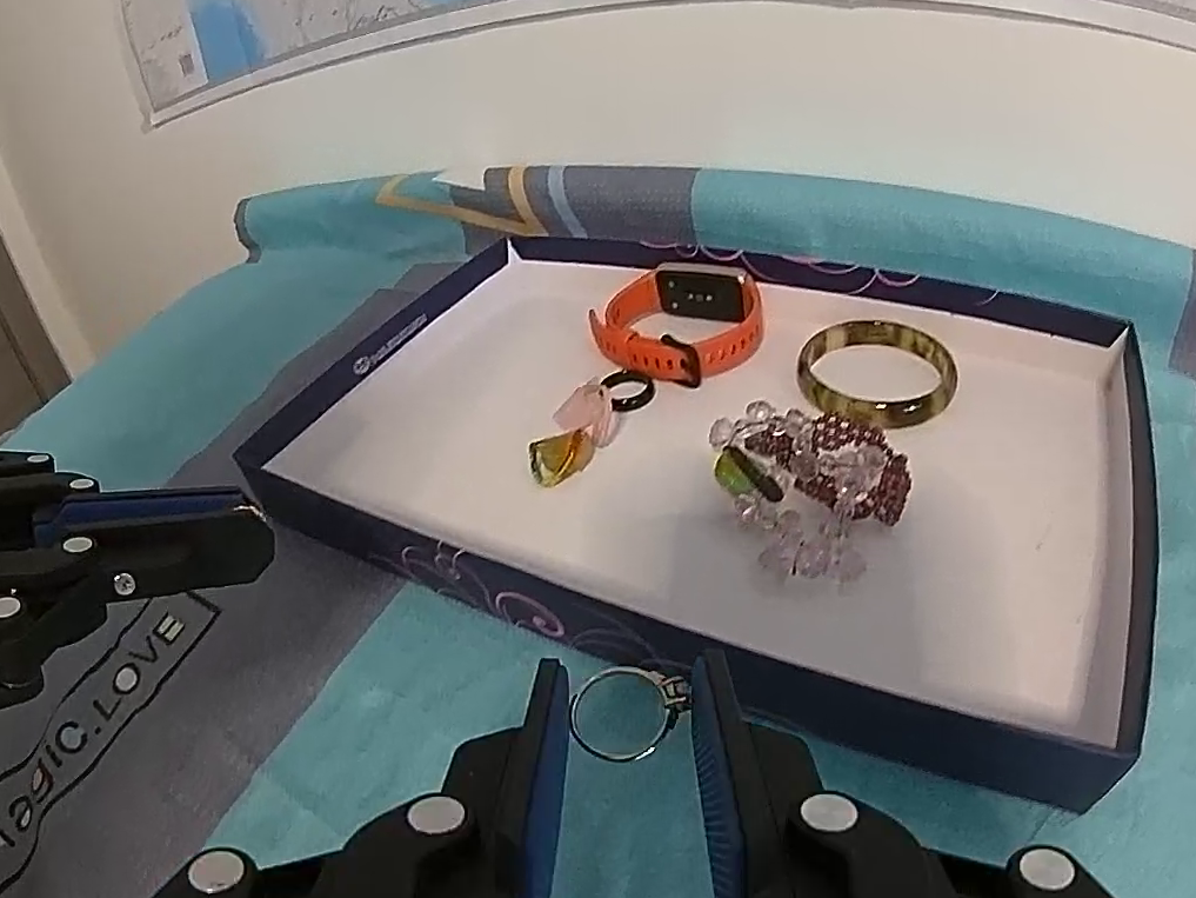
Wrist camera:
Q: Which side should I shove the box at x=988, y=646 from, left or right, so it slides out of the frame across the closer side edge?
[A] right [B] left
A: [B] left
Q: To centre the box at x=988, y=646 in a zoomed-in view, which direction should the image itself be dragged, right or left?
[A] left [B] right
A: [A] left
